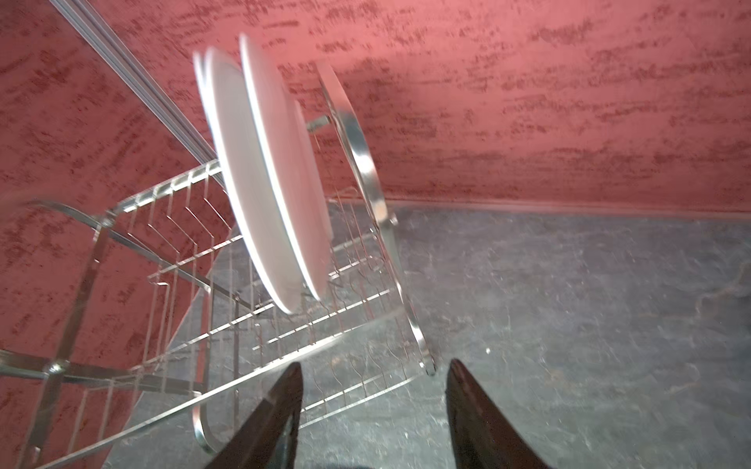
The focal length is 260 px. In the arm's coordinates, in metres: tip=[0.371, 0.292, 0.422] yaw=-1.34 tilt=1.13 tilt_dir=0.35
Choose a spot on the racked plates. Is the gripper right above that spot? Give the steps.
Racked plates: at (263, 174)
Going straight down, the gripper lands at: (433, 424)
Offset right in the image ≈ -0.054 m
Offset up in the image ≈ 0.093 m
Image right, in the arm's axes = (cos(yaw), sin(yaw)) = (cos(-1.34), sin(-1.34)) = (0.229, -0.973)
Image up, in the arm's axes = (-sin(yaw), cos(yaw)) = (0.973, 0.229)
Move = offset right × image right + offset up × image up = -0.054 × (0.229, -0.973) + 0.093 × (0.973, 0.229) = (0.078, 0.074) m
New position = tip + move = (0.371, 0.292) + (0.078, 0.074) = (0.449, 0.366) m
Length of the move = √(0.078² + 0.074²) = 0.108 m
Lined up (within 0.02 m)? 0.108 ≥ 0.02, so no
